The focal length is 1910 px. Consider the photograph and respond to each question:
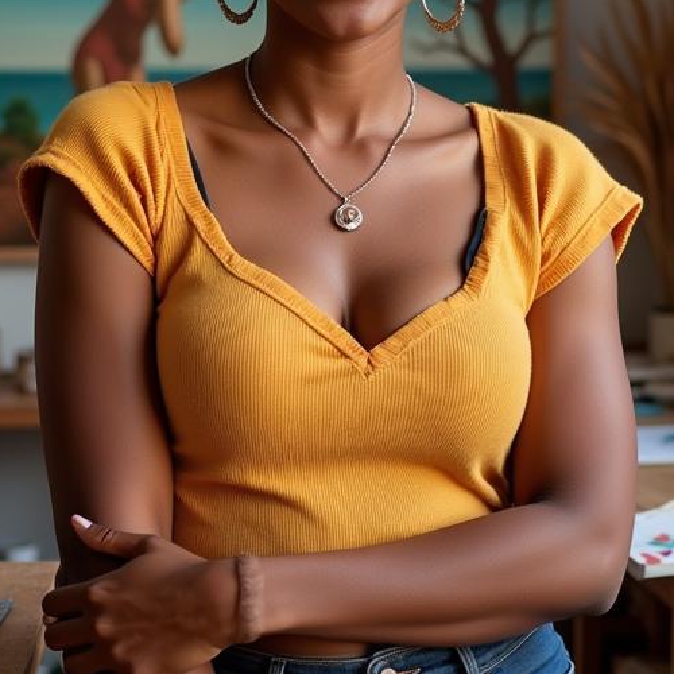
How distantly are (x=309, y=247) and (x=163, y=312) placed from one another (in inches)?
5.7

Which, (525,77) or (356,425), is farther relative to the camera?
(525,77)

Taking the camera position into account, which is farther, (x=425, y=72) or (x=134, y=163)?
(x=425, y=72)

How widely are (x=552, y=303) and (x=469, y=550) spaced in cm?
24

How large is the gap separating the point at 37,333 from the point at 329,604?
0.33 m

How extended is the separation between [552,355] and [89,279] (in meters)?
0.41

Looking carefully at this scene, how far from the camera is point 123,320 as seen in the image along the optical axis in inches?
61.7

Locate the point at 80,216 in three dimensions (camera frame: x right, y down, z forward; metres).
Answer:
(-0.21, -0.10, 1.58)

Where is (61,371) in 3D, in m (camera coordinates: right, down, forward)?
(-0.22, 0.03, 1.57)

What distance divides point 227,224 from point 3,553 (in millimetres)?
2506

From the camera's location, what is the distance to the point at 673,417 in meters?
3.29

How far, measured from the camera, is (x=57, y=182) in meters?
1.60

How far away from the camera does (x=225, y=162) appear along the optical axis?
5.46ft

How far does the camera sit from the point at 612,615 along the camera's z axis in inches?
141

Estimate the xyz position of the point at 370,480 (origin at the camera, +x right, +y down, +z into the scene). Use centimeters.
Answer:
(3, 12, 159)

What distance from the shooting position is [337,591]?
1516 mm

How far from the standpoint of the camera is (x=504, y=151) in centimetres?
174

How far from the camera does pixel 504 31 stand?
393cm

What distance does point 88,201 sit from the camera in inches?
61.9

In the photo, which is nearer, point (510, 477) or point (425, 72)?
point (510, 477)

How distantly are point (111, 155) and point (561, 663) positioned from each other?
1.95ft
